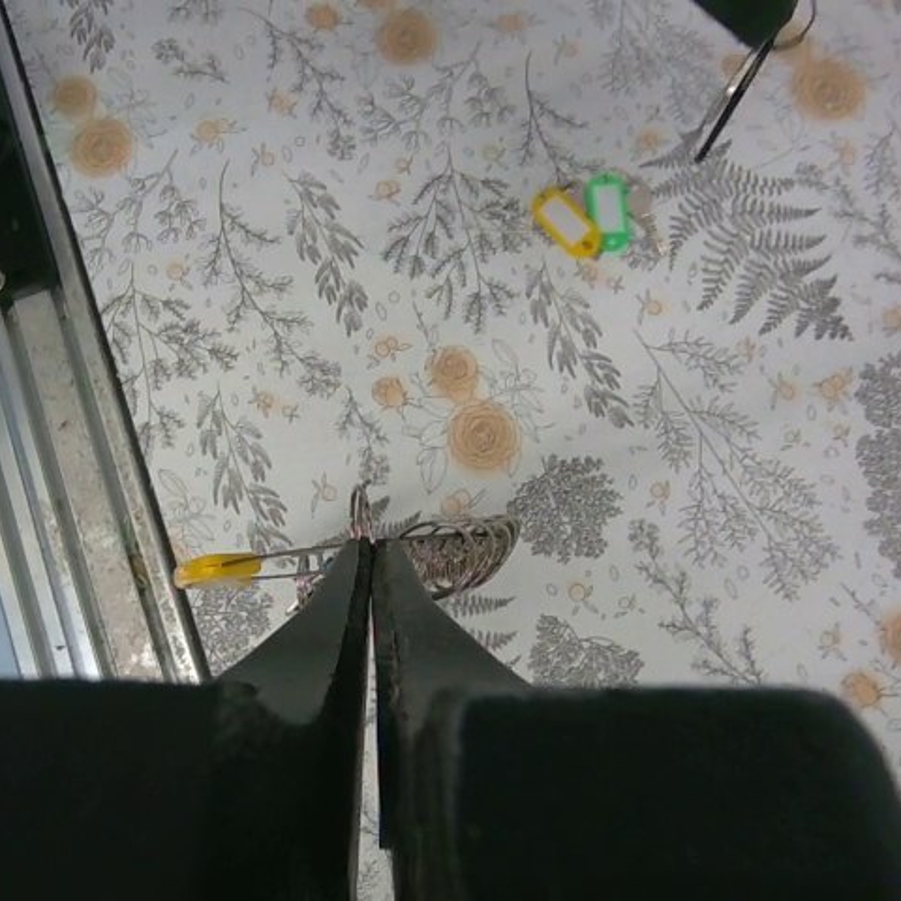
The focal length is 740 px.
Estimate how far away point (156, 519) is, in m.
0.40
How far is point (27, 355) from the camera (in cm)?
42.0
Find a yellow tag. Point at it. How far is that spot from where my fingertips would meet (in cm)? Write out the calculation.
Where the fingertips would meet: pixel (374, 550), depth ≈ 14.9 cm
Yellow tag: pixel (565, 224), depth ≈ 43.1 cm
Forward = object depth − fingertip depth = 43.1 − 14.9 = 28.2 cm
Right of the fingertips ≈ 11.1 cm
Down from the fingertips ≈ -15.6 cm
Distance = √(forward² + right² + down²) = √(28.2² + 11.1² + (-15.6)²) = 34.1 cm
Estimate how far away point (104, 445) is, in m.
0.41
